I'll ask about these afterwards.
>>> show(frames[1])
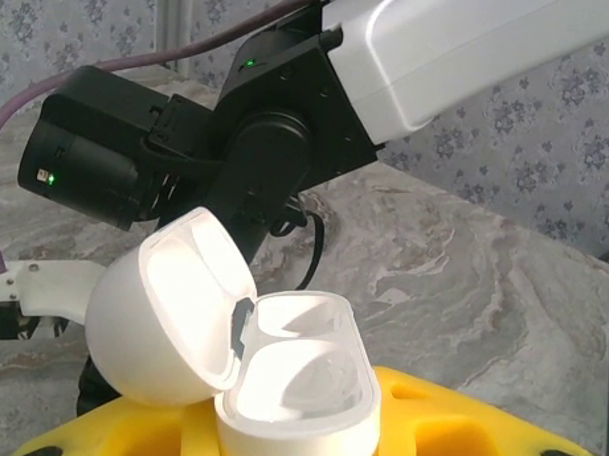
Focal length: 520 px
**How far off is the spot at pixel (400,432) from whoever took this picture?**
around 0.070 meters

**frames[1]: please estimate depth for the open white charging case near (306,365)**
around 0.071 meters

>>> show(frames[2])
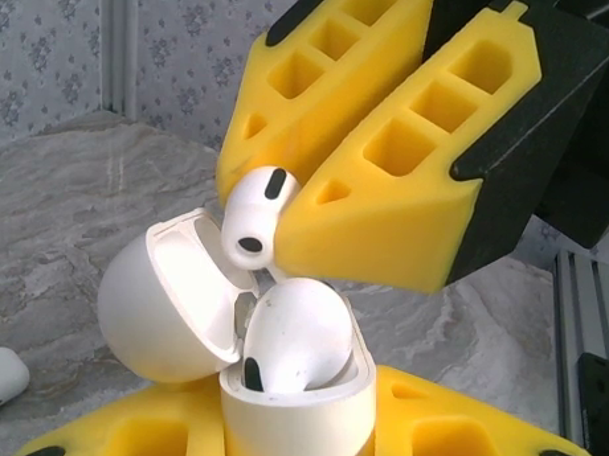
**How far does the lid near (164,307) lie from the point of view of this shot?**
around 0.068 meters

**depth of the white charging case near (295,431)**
around 0.060 meters

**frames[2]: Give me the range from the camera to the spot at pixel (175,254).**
around 0.078 meters

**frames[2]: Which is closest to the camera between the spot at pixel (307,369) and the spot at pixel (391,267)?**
the spot at pixel (307,369)

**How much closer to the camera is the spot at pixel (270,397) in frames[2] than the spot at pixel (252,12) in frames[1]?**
0.718 meters

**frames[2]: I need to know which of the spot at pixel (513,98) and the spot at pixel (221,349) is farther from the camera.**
the spot at pixel (513,98)

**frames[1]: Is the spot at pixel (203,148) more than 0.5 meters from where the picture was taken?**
no

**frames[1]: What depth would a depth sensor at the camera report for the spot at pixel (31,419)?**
around 0.347 meters

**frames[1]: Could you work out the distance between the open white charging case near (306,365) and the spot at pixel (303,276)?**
around 0.438 meters

